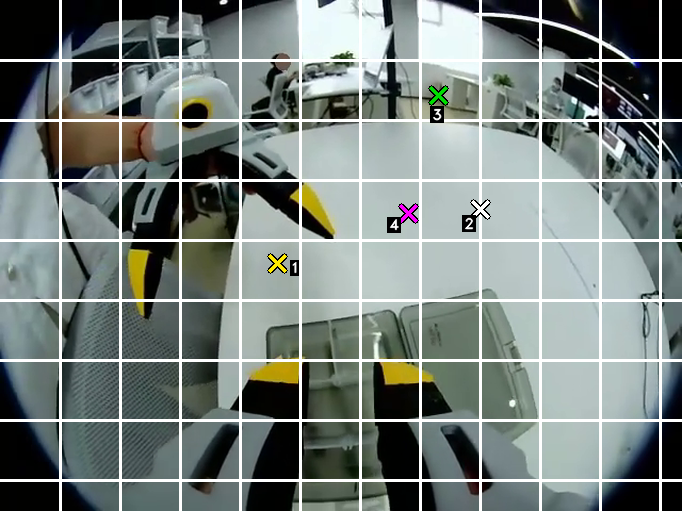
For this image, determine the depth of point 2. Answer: Around 13 inches.
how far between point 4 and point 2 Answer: It comes to 5 inches.
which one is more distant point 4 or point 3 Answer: Point 3 is the more distant one.
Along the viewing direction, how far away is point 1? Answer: It's 11 inches away.
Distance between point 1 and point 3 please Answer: Straight line: 201 inches.
